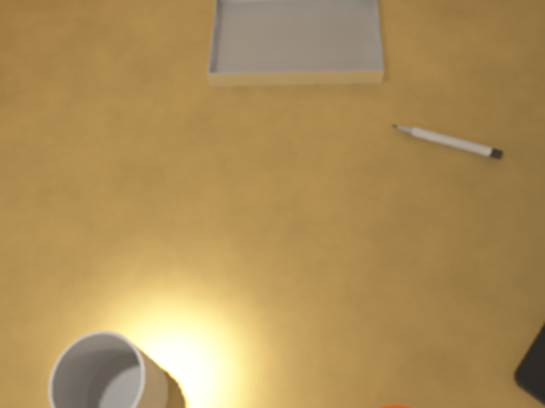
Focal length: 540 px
- How far does the pen @ (453, 141) lie from the point of view of this shot in inches?
- 25.0 inches
- How far away from the viewer does the mug @ (106, 394) sit in inches?
- 21.1 inches
- I'd like to know the distance between the tray @ (296, 36) and the mug @ (106, 394). Report lengths in inches.
- 19.7 inches
- Is the point at (379, 45) more remote from the camera than the point at (246, 314)? Yes or no?
- yes
- So how far away from us is the tray @ (296, 36) in this picture in inches?
- 28.7 inches
- In the actual world, the point at (379, 45) is how far from the pen @ (453, 141) in inches?
- 6.2 inches
- Which has the larger distance to the camera, the point at (222, 23) or the point at (422, 135)?
- the point at (222, 23)
